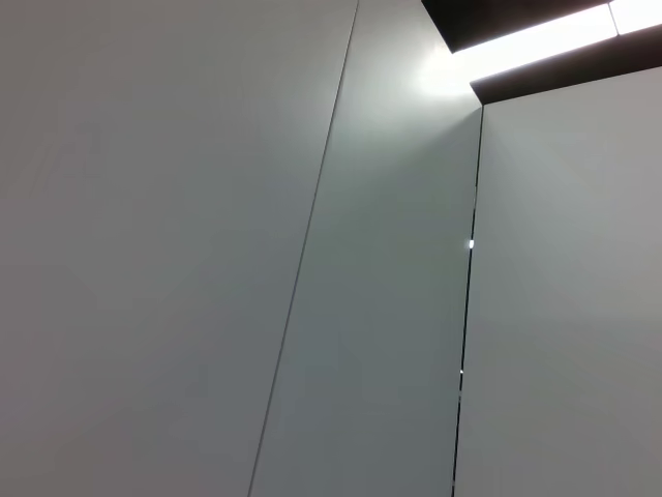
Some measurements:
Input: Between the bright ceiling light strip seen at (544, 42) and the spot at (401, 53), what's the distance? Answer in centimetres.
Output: Around 236.8 centimetres.
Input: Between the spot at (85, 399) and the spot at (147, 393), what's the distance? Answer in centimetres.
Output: Around 5.3 centimetres.
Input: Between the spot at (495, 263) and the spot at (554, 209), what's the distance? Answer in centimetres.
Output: Around 12.5 centimetres.
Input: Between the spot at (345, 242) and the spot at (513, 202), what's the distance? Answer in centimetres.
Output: Around 44.0 centimetres.
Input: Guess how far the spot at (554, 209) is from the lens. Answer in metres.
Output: 1.011 metres.
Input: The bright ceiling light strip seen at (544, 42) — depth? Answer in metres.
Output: Approximately 2.975 metres.
